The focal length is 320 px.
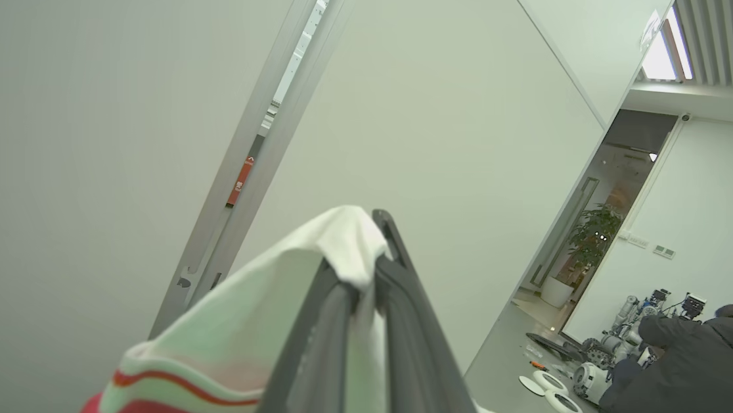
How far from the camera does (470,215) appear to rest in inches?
32.51

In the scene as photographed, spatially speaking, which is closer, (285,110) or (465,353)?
(285,110)

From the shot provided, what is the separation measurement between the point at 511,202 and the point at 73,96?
935 millimetres

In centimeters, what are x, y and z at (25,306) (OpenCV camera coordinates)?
(-47.4, 14.0, 40.9)

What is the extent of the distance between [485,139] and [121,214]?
0.720 metres

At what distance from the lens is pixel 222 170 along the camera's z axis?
0.489 m

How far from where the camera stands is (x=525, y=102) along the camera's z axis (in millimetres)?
775

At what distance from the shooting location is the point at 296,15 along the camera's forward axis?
45.4cm

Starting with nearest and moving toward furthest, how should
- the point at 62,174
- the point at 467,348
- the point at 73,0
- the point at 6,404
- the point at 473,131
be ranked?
1. the point at 73,0
2. the point at 62,174
3. the point at 6,404
4. the point at 473,131
5. the point at 467,348

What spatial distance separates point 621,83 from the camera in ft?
3.077

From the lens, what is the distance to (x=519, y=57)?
709mm

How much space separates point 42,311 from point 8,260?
0.088m

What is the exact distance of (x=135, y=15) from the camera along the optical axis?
1.216 ft

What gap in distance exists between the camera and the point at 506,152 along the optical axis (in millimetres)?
810

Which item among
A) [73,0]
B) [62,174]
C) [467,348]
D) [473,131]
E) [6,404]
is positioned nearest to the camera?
[73,0]

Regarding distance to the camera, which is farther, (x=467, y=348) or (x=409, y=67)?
(x=467, y=348)

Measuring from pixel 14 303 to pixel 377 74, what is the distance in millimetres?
639

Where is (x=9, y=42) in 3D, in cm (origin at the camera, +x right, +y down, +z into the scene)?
(-39.8, -18.3, 31.9)

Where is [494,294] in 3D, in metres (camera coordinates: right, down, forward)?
(0.410, 0.280, 1.041)

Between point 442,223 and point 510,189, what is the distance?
235mm

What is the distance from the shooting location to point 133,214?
445 mm

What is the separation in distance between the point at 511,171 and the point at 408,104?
39.5 centimetres
